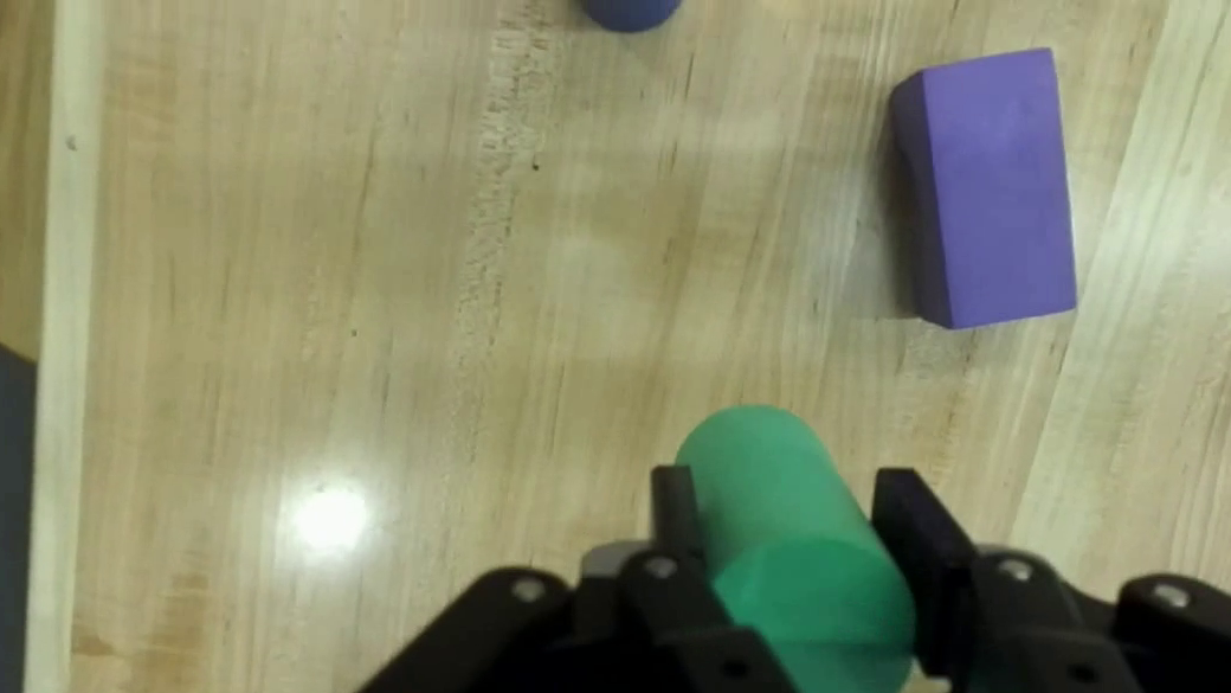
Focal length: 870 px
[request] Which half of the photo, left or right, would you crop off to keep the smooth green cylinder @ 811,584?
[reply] left
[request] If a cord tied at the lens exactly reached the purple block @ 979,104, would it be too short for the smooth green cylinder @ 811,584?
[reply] no
